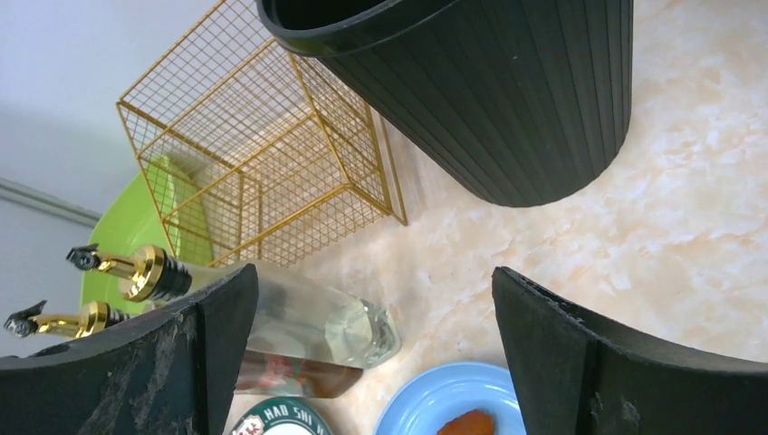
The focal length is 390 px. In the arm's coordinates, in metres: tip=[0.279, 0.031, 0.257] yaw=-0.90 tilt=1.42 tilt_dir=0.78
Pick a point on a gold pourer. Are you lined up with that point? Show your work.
Gold pourer: at (27, 322)
Going straight down, the gripper lands at: (542, 367)
Gap right in the image: about -0.204 m
Gap up in the image: about 0.001 m
Image right, in the arm's axes = (cos(yaw), sin(yaw)) = (cos(-0.90), sin(-0.90)) = (0.622, -0.783)
Image up, in the arm's axes = (-sin(yaw), cos(yaw)) = (0.783, 0.622)
Move = gap right * image right + gap up * image up = -0.204 * (0.622, -0.783) + 0.001 * (0.783, 0.622) = (-0.126, 0.160) m
Goal = tip + move = (0.279, 0.031) + (-0.126, 0.160) = (0.153, 0.191) m
Length of the move = sqrt((-0.126)^2 + 0.160^2) = 0.204 m
Lined up (within 0.02 m)? 0.204 >= 0.02, so no
